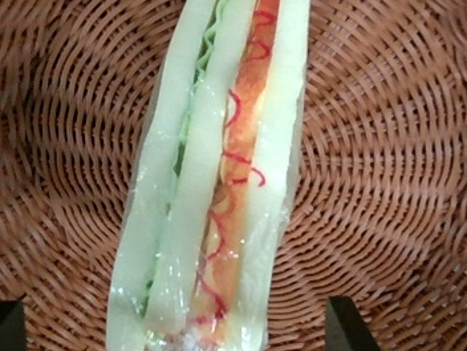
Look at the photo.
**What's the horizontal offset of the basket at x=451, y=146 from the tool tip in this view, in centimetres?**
right by 11 centimetres

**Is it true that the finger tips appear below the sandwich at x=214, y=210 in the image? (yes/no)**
yes

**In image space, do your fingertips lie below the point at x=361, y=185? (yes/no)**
yes

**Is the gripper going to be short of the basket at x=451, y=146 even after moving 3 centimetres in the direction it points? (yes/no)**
yes

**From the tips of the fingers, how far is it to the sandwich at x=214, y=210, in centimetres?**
3 centimetres

